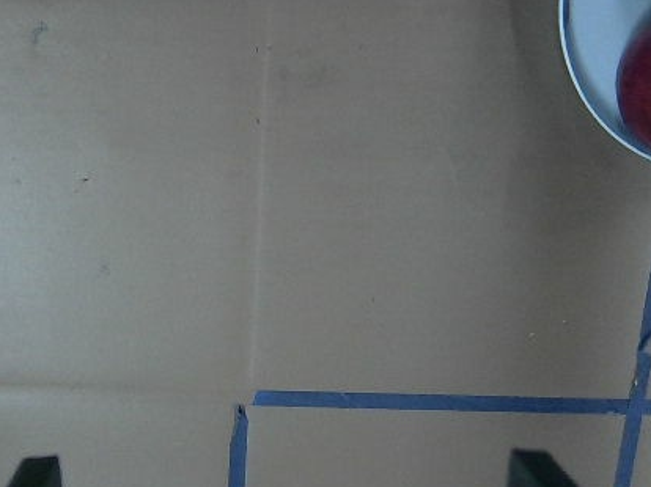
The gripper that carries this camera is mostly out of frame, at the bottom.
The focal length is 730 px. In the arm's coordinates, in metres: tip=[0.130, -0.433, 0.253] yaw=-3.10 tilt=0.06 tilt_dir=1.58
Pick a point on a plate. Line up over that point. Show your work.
Plate: pixel (592, 3)
Where the gripper would land: (250, 241)
Error right in the image ≈ 0.178 m
Error up in the image ≈ 0.127 m
Image right, in the arm's axes = (cos(yaw), sin(yaw)) = (cos(-3.10), sin(-3.10)) = (-0.999, -0.042)
Image up, in the arm's axes = (-sin(yaw), cos(yaw)) = (0.042, -0.999)
Move = error right × image right + error up × image up = 0.178 × (-0.999, -0.042) + 0.127 × (0.042, -0.999) = (-0.172, -0.134) m
New position = tip + move = (0.130, -0.433) + (-0.172, -0.134) = (-0.042, -0.567) m
Distance to move = √((-0.172)² + (-0.134)²) = 0.218 m
Lined up to begin with (within 0.02 m)? 0.218 ≥ 0.02, so no
